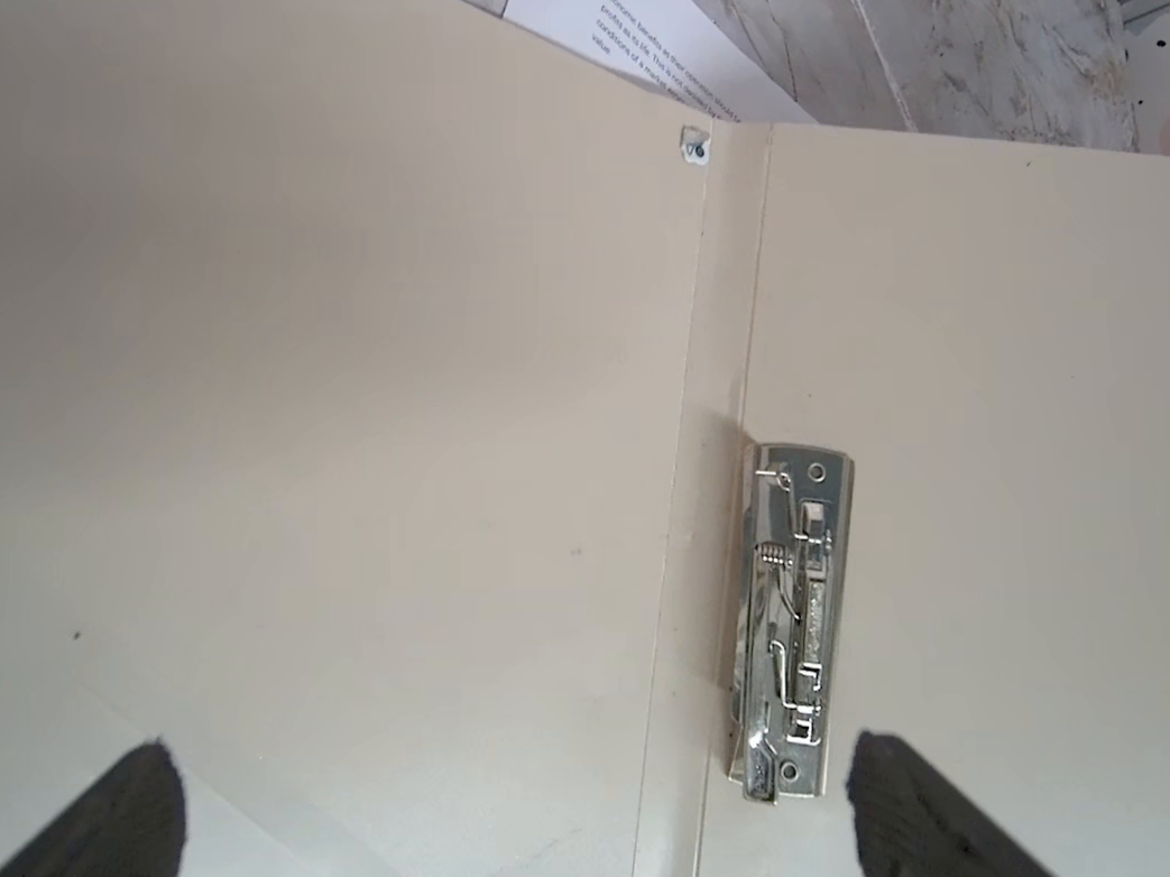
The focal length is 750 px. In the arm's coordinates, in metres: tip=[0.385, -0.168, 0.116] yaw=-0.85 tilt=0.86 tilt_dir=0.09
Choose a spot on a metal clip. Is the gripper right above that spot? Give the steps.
Metal clip: pixel (798, 478)
Spot straight below the gripper: (257, 665)
Offset right in the image ≈ 0.152 m
Offset up in the image ≈ 0.042 m
Image right, in the arm's axes = (cos(yaw), sin(yaw)) = (cos(-0.85), sin(-0.85)) = (0.660, -0.751)
Image up, in the arm's axes = (-sin(yaw), cos(yaw)) = (0.751, 0.660)
Move = offset right × image right + offset up × image up = 0.152 × (0.660, -0.751) + 0.042 × (0.751, 0.660) = (0.132, -0.086) m
Target = tip + move = (0.385, -0.168) + (0.132, -0.086) = (0.517, -0.254) m
Distance to move = √(0.132² + (-0.086)²) = 0.158 m
Lined up (within 0.02 m)? 0.158 ≥ 0.02, so no
